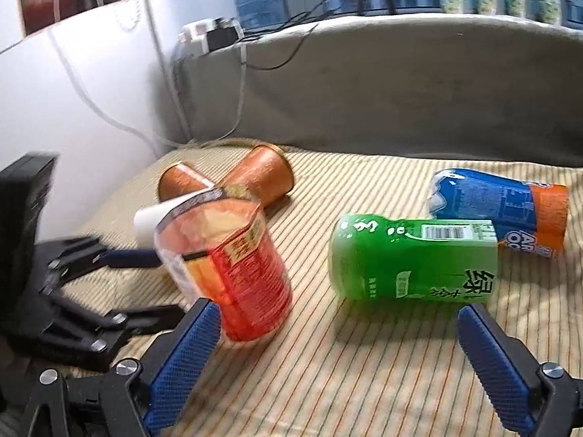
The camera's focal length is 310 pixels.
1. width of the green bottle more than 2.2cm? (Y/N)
Y.
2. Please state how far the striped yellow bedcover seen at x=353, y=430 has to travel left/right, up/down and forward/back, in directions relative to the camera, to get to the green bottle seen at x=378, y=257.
Right: 1.7cm; up: 10.2cm; forward: 4.7cm.
